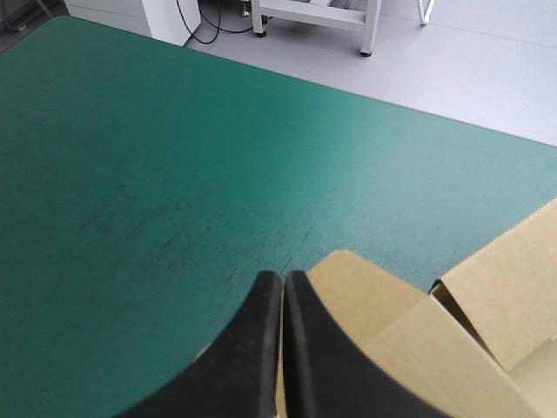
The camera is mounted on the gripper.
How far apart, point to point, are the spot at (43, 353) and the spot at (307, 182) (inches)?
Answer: 14.8 in
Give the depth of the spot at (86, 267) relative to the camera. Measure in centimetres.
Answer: 53.3 cm
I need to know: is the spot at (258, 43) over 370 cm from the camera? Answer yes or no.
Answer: no
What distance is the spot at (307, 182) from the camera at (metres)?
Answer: 0.609 m
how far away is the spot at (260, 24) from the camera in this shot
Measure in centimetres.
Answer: 206.1 cm
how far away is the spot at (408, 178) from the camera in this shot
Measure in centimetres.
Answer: 60.9 cm
